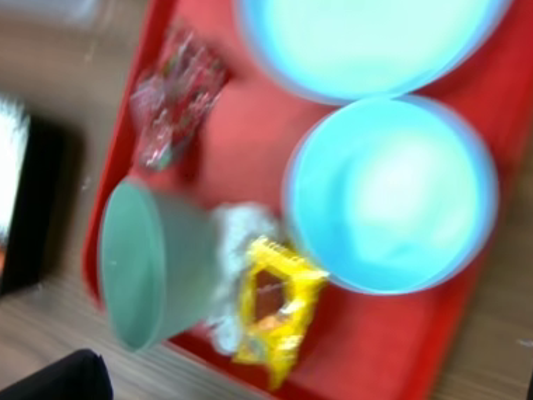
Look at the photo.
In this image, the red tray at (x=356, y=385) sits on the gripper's right.
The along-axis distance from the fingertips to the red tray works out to 17.5 cm.
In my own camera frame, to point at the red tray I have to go down.
